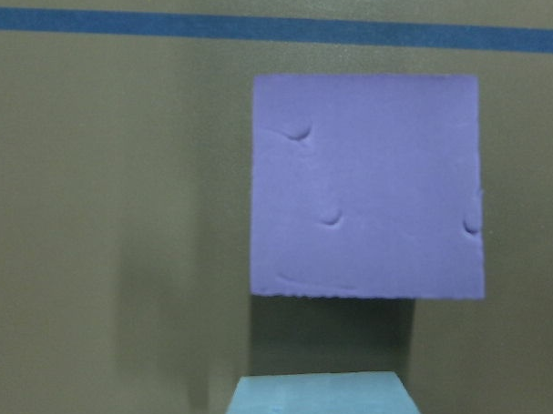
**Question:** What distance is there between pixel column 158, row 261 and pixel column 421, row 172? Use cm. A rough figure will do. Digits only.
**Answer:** 11

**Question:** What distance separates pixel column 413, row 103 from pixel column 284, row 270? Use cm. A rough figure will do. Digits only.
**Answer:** 6

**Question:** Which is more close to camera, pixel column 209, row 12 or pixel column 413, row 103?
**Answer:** pixel column 413, row 103

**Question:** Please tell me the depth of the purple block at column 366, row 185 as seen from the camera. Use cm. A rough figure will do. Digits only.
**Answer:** 11

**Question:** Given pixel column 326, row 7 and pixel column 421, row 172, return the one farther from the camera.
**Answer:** pixel column 326, row 7

